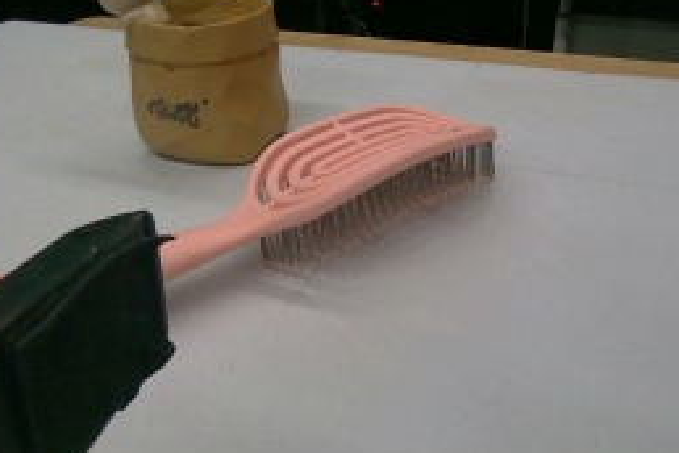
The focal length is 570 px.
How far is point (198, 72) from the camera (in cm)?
27.9
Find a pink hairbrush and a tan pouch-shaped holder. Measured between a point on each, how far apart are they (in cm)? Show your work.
Pink hairbrush: at (343, 183), depth ≈ 22.0 cm
Tan pouch-shaped holder: at (206, 75), depth ≈ 28.0 cm
Difference in the image plane ≈ 9.2 cm
Depth difference = 28.0 − 22.0 = 6.0 cm
Total distance = √(difference in the image plane² + depth difference²) = √(9.2² + 6.0²) = 11.0 cm
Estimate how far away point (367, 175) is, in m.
0.223
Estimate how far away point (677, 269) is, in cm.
22.1
